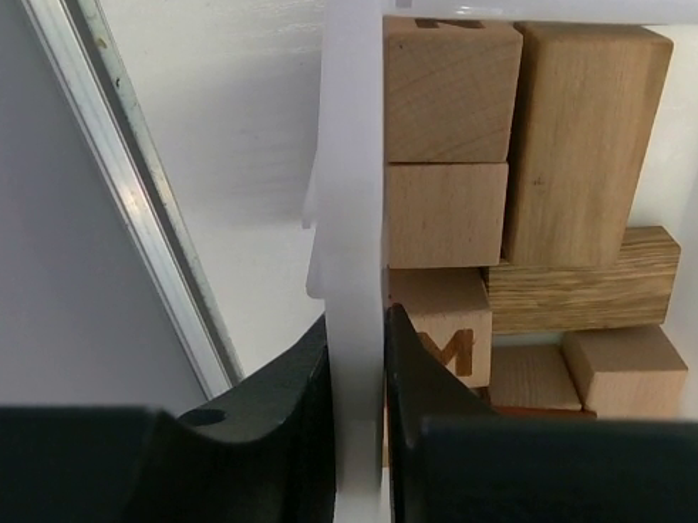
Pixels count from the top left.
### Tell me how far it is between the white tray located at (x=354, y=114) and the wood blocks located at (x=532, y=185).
I get 58 millimetres.

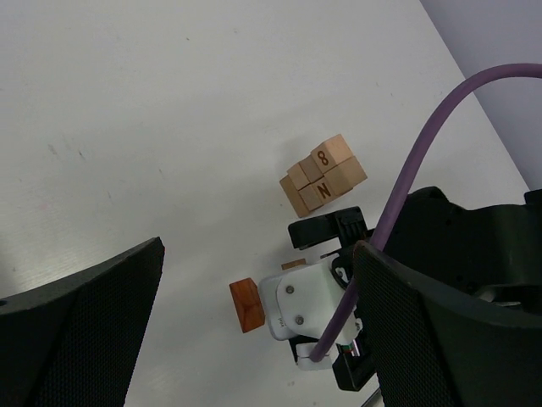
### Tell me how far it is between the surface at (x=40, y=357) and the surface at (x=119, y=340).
I get 38 millimetres.

